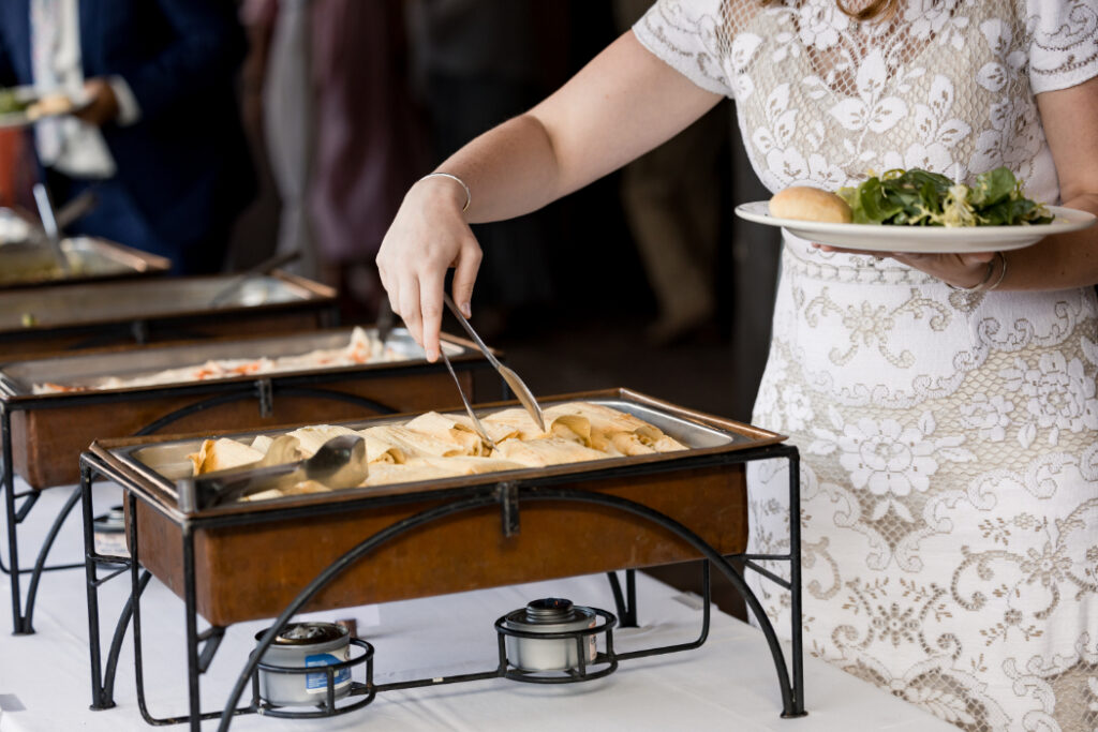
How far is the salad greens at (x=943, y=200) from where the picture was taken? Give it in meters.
1.916 meters

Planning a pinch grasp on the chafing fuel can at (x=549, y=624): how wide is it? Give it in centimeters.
8.1 centimeters

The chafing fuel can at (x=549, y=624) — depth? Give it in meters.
1.960 meters

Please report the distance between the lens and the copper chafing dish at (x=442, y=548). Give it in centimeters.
180.1 centimeters

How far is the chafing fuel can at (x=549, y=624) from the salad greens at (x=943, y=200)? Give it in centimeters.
51.6 centimeters

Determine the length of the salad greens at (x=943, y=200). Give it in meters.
0.187 meters

